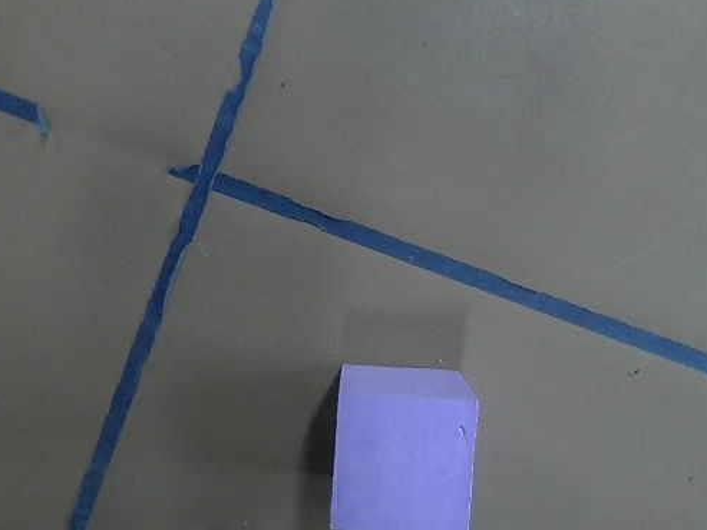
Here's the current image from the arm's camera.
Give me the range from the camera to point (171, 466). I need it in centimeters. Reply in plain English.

Measured from the camera, point (171, 466) is 34.7cm away.

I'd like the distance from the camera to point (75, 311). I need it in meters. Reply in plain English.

The distance from the camera to point (75, 311) is 0.342m.

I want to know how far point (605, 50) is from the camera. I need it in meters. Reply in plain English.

Point (605, 50) appears at a camera distance of 0.327m.

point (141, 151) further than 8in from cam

yep

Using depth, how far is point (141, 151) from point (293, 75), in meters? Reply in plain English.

The Euclidean distance from point (141, 151) to point (293, 75) measures 0.085m.

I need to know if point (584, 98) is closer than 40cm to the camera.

yep

